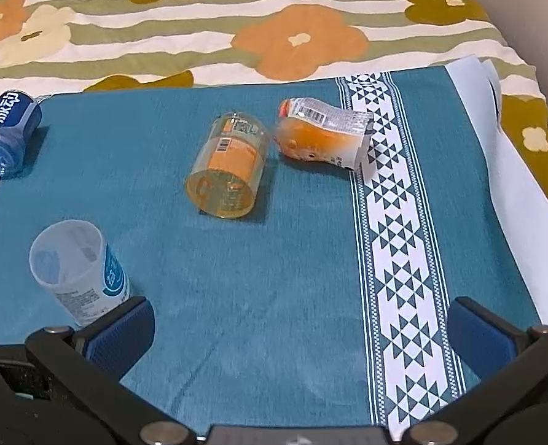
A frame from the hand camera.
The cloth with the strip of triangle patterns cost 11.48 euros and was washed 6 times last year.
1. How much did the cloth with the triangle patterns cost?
It cost 11.48 euros.
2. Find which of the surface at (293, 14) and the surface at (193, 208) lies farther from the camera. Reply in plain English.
I think the surface at (293, 14).
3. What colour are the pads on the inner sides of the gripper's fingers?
Blue
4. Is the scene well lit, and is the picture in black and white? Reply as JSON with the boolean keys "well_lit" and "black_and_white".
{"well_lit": true, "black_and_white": false}
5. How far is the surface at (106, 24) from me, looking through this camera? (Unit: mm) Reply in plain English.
Maybe 1014mm.
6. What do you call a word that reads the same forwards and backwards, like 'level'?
A word that reads the same in both directions is called a palindrome.
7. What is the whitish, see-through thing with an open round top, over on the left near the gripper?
A plastic cup
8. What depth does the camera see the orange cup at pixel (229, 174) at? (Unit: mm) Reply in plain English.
The camera is 368mm from the orange cup at pixel (229, 174).
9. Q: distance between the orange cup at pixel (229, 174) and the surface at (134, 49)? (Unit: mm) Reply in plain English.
729mm or so.
